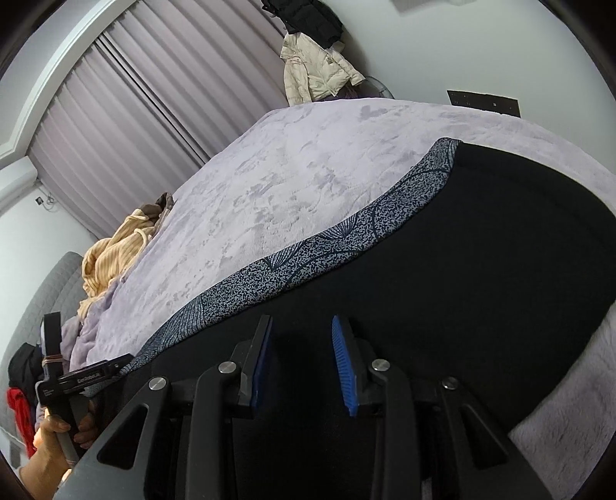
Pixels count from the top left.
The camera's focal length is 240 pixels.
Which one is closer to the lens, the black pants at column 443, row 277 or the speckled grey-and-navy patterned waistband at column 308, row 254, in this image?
the black pants
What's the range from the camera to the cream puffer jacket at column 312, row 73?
1266 mm
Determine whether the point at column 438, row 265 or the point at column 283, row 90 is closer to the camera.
the point at column 438, row 265
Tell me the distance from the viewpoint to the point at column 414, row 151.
171 mm
